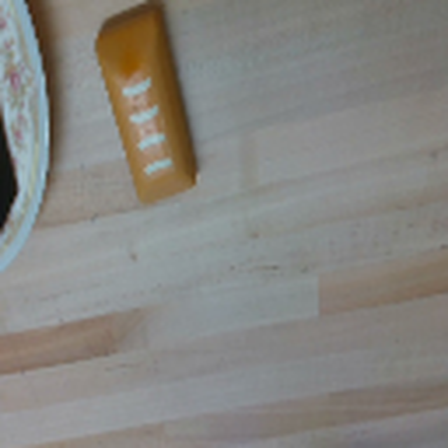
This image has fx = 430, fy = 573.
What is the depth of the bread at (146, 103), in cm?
30.7
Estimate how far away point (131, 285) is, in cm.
39.2
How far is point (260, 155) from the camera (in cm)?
34.8
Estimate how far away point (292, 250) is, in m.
0.379
